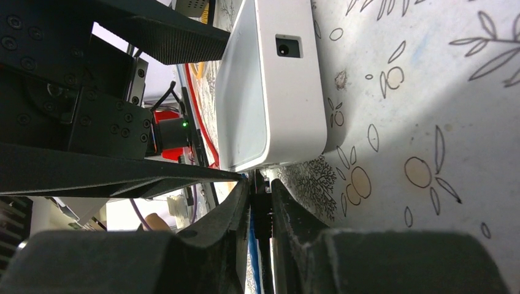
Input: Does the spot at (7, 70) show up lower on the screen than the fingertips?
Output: No.
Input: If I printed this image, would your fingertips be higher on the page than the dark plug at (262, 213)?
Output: Yes.
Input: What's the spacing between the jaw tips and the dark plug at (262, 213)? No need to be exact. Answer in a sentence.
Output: Measured at the fingertips, my distance to the dark plug at (262, 213) is 2 cm.
